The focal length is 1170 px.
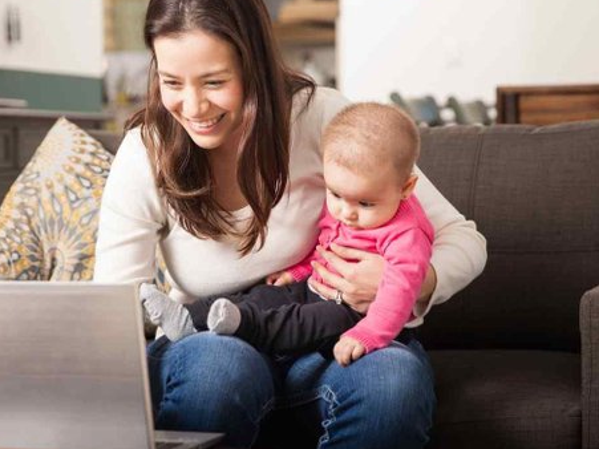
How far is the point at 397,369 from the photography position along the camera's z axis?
5.43 feet

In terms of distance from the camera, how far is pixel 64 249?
2301 mm

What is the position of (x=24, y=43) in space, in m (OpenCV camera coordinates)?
(-1.23, -0.81, 5.21)

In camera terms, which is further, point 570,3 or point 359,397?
point 570,3

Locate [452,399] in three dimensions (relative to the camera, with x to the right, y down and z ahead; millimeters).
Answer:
(248, 284, 1914)

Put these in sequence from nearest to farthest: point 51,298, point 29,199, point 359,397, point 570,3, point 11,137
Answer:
point 51,298 < point 359,397 < point 29,199 < point 11,137 < point 570,3

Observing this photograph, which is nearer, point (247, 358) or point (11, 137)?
point (247, 358)

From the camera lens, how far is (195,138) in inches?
67.9

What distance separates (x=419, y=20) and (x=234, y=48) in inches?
246

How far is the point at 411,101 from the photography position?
5.55m

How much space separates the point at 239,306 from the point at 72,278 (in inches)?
25.7

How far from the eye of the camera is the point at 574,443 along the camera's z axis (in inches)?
73.5

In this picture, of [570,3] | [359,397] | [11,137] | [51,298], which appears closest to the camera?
[51,298]

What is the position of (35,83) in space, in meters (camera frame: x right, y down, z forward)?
(-1.21, -0.65, 5.33)

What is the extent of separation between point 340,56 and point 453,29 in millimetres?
856

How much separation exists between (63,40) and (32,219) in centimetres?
334

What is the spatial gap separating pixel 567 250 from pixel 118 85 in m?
6.95

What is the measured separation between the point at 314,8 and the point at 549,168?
21.4ft

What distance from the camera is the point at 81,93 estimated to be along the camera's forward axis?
5.73 meters

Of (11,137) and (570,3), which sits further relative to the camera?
(570,3)

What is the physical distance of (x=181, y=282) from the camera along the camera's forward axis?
1.93 meters

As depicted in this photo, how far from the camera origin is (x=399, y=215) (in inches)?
70.9

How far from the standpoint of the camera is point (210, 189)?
1.86m
